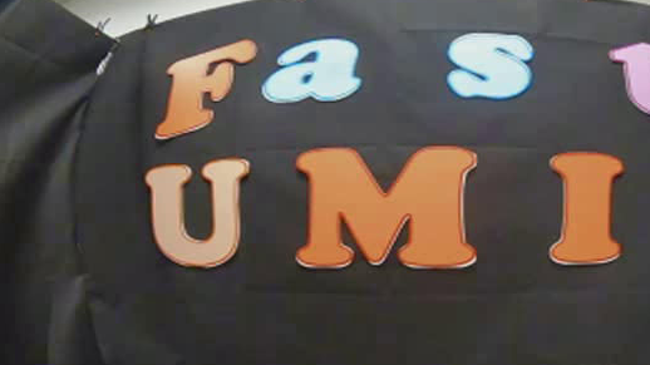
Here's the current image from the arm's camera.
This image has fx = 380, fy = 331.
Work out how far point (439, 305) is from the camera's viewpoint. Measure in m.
0.728 metres
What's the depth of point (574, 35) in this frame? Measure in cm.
68.5 centimetres
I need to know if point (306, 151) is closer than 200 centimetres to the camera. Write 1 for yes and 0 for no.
1
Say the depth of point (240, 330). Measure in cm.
87.4 centimetres
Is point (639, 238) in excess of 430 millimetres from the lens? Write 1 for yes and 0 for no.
1
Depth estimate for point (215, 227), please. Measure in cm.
91.6 centimetres
